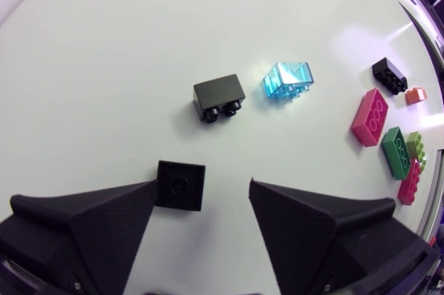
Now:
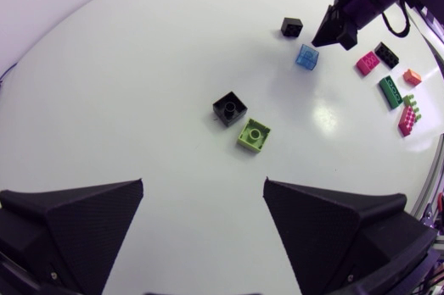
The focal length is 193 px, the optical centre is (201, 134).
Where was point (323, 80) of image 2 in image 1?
hidden
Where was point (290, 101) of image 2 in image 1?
[223, 274]
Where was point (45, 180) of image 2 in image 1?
out of view
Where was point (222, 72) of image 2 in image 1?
hidden
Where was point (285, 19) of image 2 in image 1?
[196, 89]
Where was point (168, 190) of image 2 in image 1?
out of view
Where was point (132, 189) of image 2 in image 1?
on the gripper
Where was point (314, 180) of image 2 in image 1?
out of view
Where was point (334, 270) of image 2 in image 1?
on the gripper
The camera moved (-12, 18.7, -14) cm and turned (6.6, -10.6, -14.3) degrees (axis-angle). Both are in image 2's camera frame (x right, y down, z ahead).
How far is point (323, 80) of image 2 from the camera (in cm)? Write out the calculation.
In image 1: hidden, so can't triangulate
Depth by eye ≈ 26.1 cm
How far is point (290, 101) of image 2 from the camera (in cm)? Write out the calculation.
In image 1: (223, 274)
Lens distortion: too large to triangulate
Depth by eye ≈ 25.6 cm
